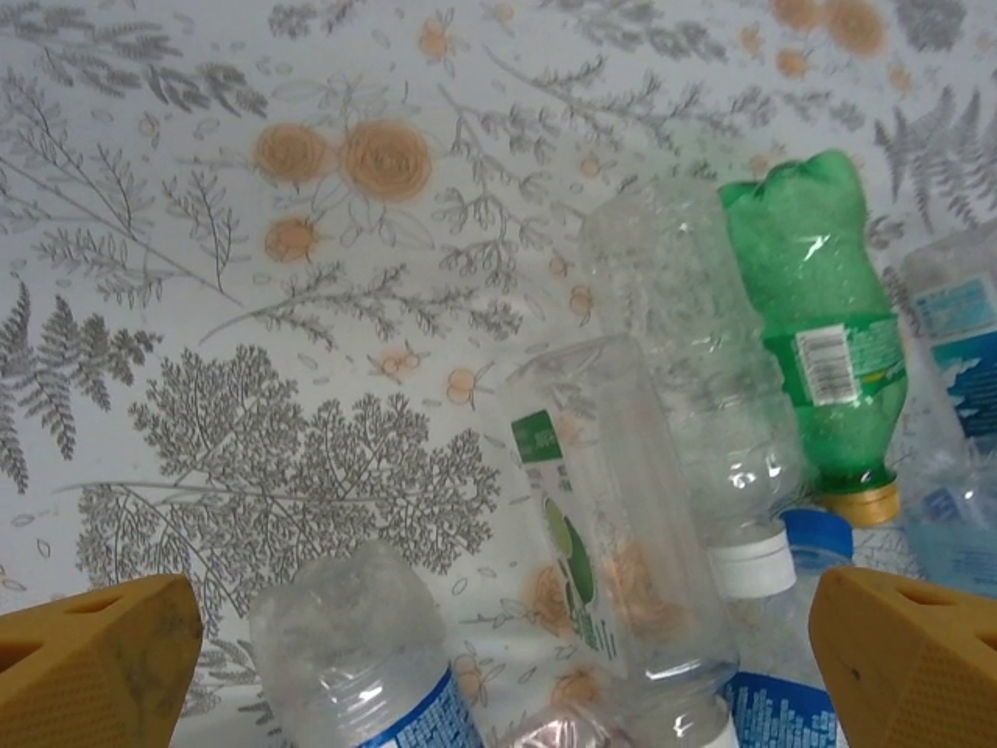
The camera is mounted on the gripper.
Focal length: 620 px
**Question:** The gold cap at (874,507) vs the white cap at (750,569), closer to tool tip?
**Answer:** the white cap

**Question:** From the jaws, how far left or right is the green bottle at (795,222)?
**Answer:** right by 4.7 inches

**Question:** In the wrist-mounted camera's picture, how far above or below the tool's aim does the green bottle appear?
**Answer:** up by 0.8 inches

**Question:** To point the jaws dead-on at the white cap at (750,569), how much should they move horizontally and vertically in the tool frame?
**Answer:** right by 3.8 inches and down by 3.8 inches

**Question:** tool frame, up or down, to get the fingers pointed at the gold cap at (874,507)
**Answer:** down

